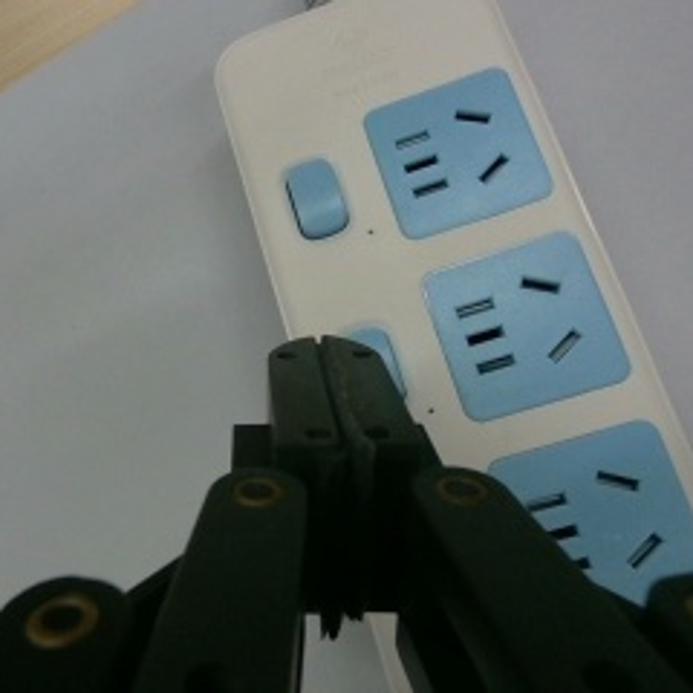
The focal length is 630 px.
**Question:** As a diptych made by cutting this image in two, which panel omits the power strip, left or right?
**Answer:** left

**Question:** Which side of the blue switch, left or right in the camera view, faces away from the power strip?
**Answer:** left

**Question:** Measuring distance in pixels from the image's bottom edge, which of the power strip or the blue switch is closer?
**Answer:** the power strip

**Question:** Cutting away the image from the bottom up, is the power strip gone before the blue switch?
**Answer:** yes

